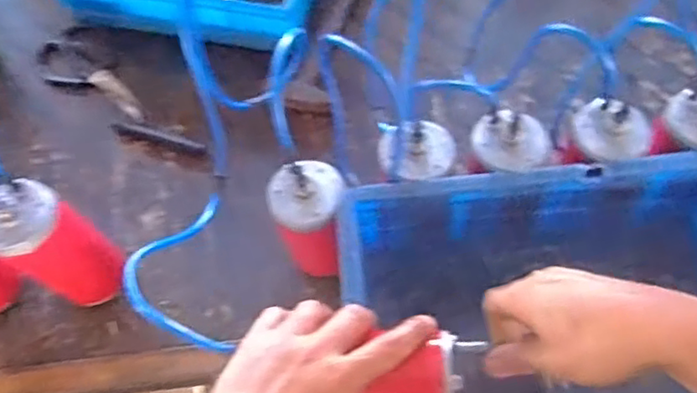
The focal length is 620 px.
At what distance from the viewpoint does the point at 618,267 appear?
637 millimetres

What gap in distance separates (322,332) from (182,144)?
0.438 meters

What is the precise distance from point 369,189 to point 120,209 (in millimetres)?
350

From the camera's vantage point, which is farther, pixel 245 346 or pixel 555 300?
pixel 245 346

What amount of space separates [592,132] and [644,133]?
0.055m

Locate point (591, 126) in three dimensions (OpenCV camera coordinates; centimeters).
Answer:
(23.9, -6.7, 60.2)

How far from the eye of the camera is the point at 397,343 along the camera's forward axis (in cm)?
43.9

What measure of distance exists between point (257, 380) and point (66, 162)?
0.536 meters

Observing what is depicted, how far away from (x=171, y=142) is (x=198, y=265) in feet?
0.560

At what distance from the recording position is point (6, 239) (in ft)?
1.881

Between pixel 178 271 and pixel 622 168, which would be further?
pixel 178 271

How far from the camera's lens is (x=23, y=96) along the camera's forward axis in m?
0.896

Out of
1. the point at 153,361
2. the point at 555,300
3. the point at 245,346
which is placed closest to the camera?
the point at 555,300

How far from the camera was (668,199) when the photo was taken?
58.4 cm

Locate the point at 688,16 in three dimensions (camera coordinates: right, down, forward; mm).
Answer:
(427, -225, 770)

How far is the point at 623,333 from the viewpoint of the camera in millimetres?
362

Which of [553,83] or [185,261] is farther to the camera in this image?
[553,83]

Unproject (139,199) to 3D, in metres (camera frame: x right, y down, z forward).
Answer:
(-0.254, 0.006, 0.778)

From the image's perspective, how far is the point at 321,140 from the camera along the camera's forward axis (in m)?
0.796

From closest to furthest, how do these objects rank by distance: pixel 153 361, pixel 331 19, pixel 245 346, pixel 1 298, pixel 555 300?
pixel 555 300 → pixel 245 346 → pixel 153 361 → pixel 1 298 → pixel 331 19

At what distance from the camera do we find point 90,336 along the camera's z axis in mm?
713

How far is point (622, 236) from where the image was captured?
0.621 m

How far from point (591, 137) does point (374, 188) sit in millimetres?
221
